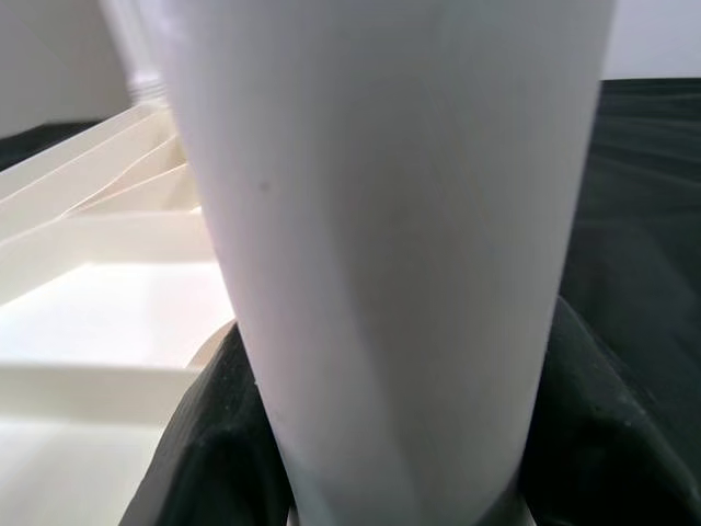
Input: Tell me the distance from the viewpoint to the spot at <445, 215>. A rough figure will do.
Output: In this image, the depth of the spot at <445, 215> is roughly 2 inches.
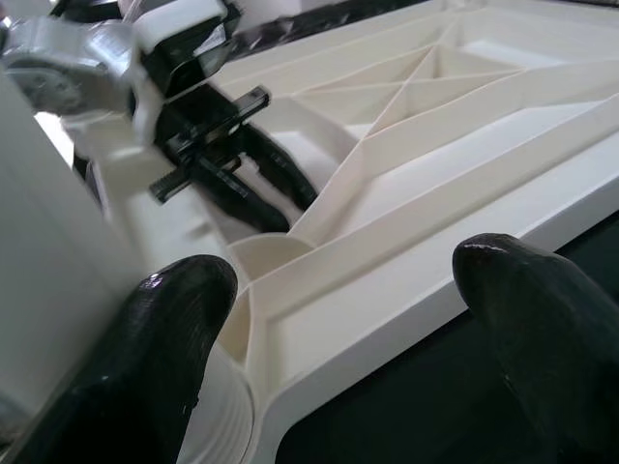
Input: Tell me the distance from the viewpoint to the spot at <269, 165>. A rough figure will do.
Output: In this image, the depth of the spot at <269, 165> is roughly 10 inches.
